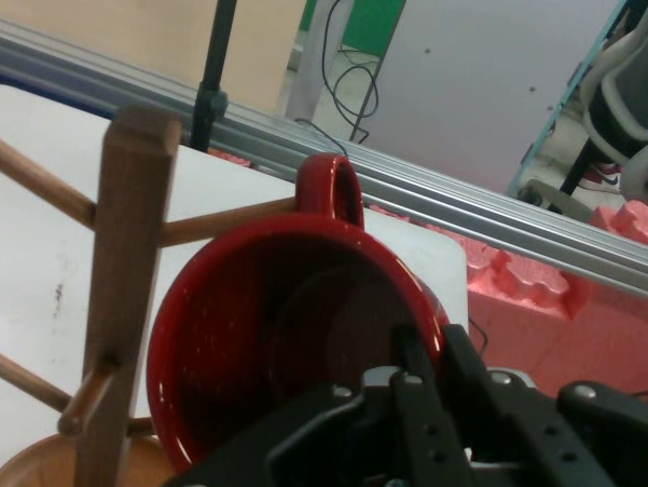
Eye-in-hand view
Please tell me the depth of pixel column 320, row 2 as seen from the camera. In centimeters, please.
Approximately 101.9 cm.
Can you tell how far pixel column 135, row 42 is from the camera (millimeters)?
The depth is 969 mm.
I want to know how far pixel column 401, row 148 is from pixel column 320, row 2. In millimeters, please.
~285 mm
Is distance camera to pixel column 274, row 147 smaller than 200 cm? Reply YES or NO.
YES
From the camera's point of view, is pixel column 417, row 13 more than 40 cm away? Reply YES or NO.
YES
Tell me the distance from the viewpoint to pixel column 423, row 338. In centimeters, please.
I'd say 16.9 cm.
